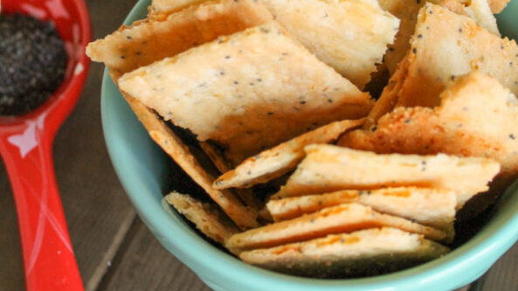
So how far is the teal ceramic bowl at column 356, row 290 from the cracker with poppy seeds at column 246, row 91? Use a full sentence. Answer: From the teal ceramic bowl at column 356, row 290 to the cracker with poppy seeds at column 246, row 91 it is 2 in.
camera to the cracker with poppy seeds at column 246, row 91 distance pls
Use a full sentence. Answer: The depth of the cracker with poppy seeds at column 246, row 91 is 12 in.
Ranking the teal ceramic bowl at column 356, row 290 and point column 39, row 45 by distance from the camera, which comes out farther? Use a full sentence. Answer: Between the teal ceramic bowl at column 356, row 290 and point column 39, row 45, the greater distance from the camera belongs to point column 39, row 45.
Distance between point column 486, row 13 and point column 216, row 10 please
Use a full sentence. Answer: The straight-line distance between point column 486, row 13 and point column 216, row 10 is 3 in.
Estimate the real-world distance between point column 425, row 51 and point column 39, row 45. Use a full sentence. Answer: The straight-line distance between point column 425, row 51 and point column 39, row 45 is 6 in.
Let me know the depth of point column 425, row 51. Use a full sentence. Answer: The range from the camera to point column 425, row 51 is 12 in.
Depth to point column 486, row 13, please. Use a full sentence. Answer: Measured from the camera, point column 486, row 13 is 13 in away.
